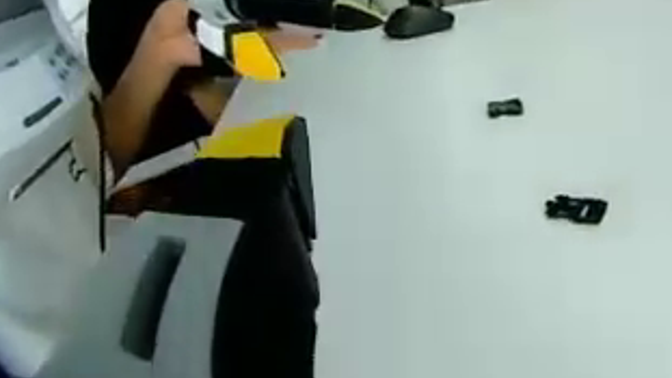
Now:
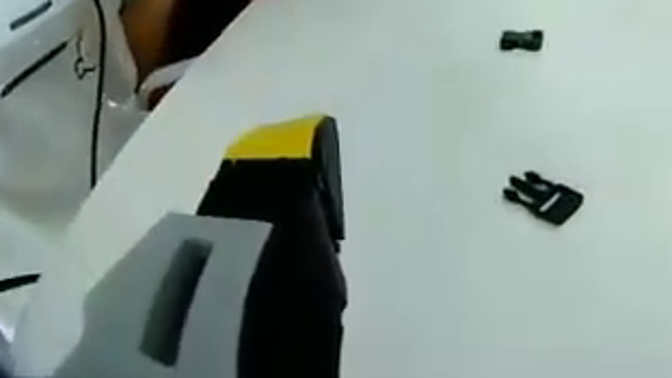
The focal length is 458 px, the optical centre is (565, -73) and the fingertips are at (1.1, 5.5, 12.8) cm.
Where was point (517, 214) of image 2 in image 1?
[557, 226]
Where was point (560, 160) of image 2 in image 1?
[575, 186]
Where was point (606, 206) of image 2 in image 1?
[627, 211]
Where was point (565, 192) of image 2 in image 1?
[592, 203]
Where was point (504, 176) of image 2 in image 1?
[539, 203]
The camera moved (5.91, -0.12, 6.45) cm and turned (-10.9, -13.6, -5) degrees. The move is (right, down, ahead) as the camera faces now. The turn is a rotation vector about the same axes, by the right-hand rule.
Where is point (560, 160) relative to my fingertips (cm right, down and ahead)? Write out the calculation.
Same point in image 1: (575, 186)
Lens distortion: significant, but it mostly cancels in the depth
With the camera's turn undone = (575, 186) rotated by (10.9, 13.6, 5) degrees = (663, 91)
Disparity in x = 663 - 560 = 103 px
Pixels from centre = 663 - 565 = 98 px
Depth = (focal length · move right - pixels from centre · move ahead) / disparity = (458 · 5.91 - 98 · 6.45) / 103 = (2706.78 - 632.1) / 103 = 2074.68 / 103 = 20.1 cm
Right of the camera ≈ -0.2 cm
Down from the camera ≈ 11.3 cm
From the fingertips = (right, down, depth) - fingertips = (-0.2, 11.3, 20.1) - (1.1, 5.5, 12.8) = (-1.3, 5.8, 7.3) cm
If I closed now, would that point be between the fingertips? no
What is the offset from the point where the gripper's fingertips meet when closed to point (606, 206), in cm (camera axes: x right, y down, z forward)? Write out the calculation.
Same point in image 1: (627, 211)
Lens distortion: significant, but it mostly cancels in the depth
With the camera's turn undone = (627, 211) rotated by (10.9, 13.6, 5) degrees = (711, 122)
Disparity in x = 711 - 606 = 105 px
Pixels from centre = 711 - 565 = 146 px
Depth = (focal length · move right - pixels from centre · move ahead) / disparity = (458 · 5.91 - 146 · 6.45) / 105 = (2706.78 - 941.7) / 105 = 1765.08 / 105 = 16.8 cm
Right of the camera ≈ 1.7 cm
Down from the camera ≈ 11.8 cm
From the fingertips = (right, down, depth) - fingertips = (1.7, 11.8, 16.8) - (1.1, 5.5, 12.8) = (0.6, 6.3, 4.0) cm
If I closed now, would that point be between the fingertips? no
